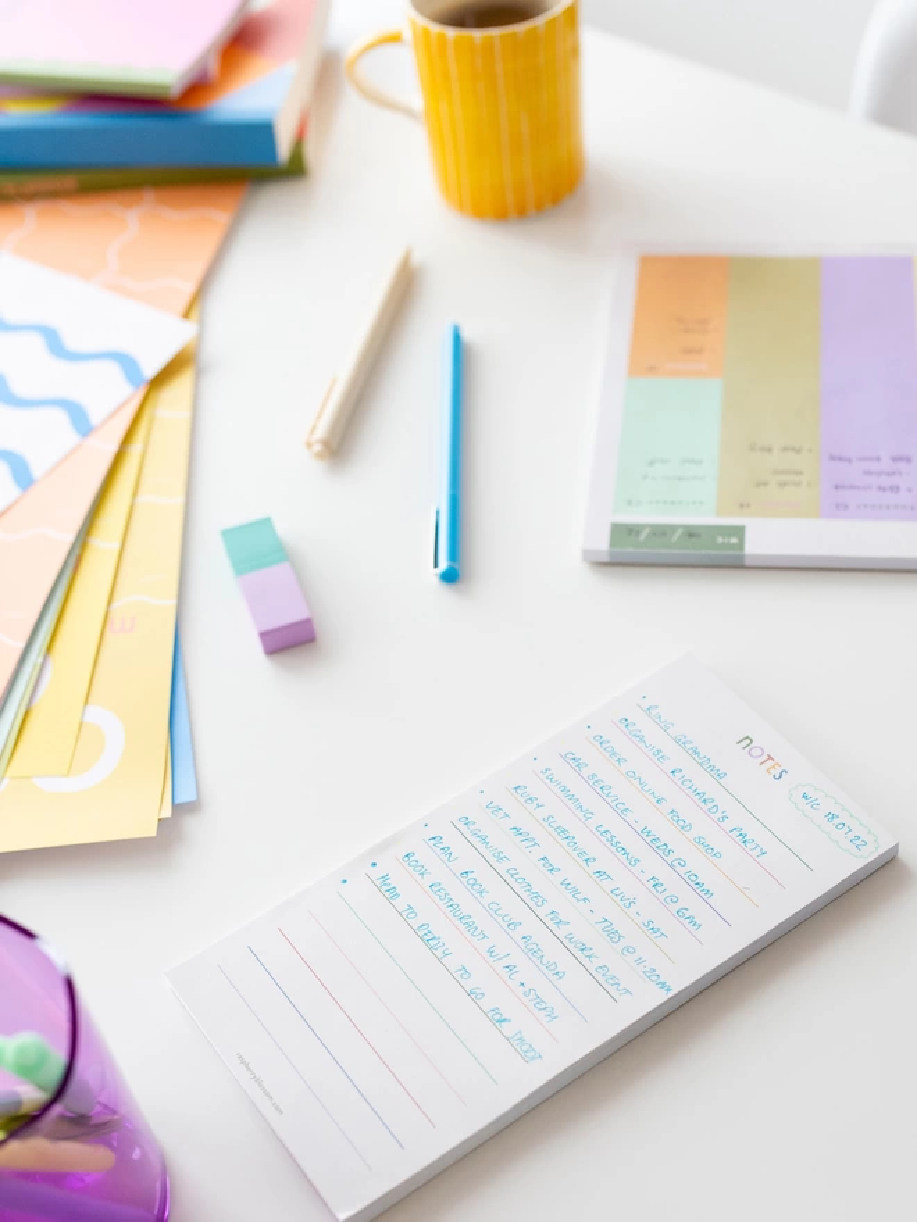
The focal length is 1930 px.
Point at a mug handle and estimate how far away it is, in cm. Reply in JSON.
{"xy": [368, 85], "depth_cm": 92.1}
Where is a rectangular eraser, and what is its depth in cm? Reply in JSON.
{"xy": [268, 585], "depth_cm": 76.8}
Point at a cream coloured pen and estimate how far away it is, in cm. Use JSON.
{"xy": [359, 364], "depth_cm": 84.1}
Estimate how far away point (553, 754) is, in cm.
70.7
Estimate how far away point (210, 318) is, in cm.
89.2
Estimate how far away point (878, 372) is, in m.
0.803
